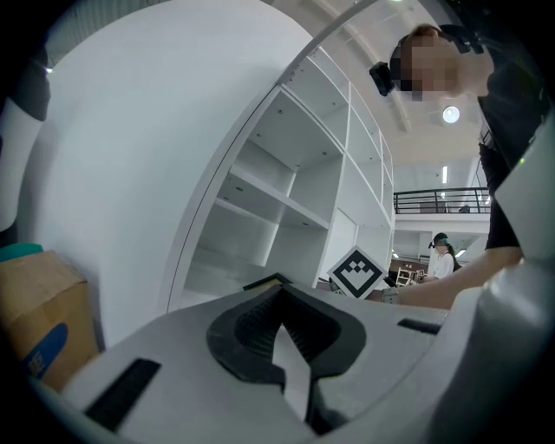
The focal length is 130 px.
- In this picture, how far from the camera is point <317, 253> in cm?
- Maybe 31.1 centimetres.
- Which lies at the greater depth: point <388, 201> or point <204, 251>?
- Point <388, 201>, it's more distant.
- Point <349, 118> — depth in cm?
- I'd estimate 40.3 centimetres.
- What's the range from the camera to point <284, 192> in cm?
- About 53.3 centimetres from the camera.
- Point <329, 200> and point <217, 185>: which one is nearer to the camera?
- Looks like point <217, 185>.
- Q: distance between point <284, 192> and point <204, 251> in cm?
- About 36.9 centimetres, straight-line.
